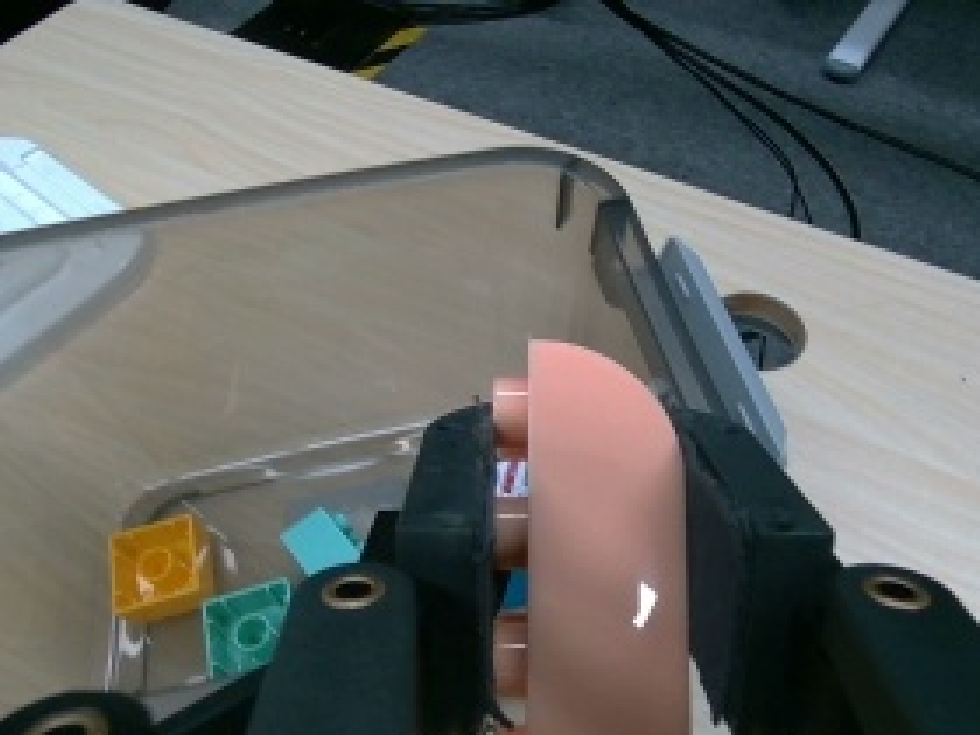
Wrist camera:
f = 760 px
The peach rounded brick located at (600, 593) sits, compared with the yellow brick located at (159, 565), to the right in the photo.
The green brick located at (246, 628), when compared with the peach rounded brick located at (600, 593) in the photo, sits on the left.
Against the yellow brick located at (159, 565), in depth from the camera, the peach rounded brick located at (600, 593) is closer.
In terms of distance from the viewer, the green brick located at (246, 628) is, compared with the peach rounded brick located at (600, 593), farther.
